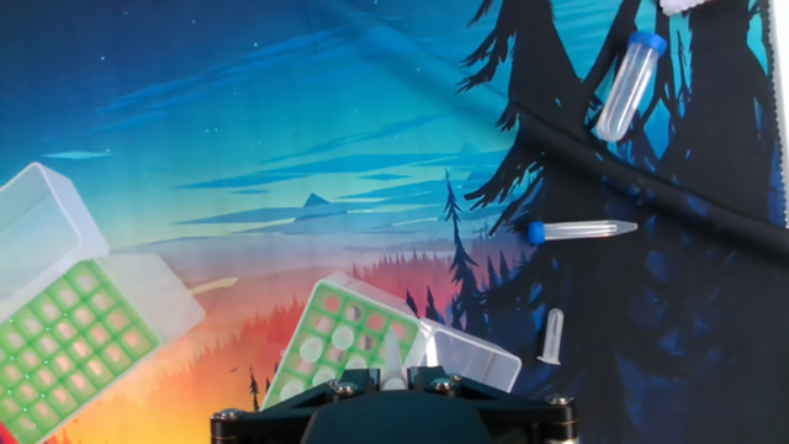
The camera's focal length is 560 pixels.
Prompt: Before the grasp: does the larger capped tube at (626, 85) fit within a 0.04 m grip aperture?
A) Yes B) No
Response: A

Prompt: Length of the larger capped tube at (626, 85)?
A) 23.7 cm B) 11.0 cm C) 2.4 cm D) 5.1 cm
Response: B

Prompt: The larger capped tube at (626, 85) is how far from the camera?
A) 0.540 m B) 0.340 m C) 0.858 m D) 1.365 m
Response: A

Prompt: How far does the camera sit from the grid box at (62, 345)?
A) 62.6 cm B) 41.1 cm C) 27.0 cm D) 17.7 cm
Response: B

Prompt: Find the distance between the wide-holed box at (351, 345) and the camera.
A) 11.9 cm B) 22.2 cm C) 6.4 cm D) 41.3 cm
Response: D

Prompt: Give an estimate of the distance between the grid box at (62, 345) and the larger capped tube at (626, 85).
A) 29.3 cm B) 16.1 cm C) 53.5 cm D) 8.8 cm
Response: C

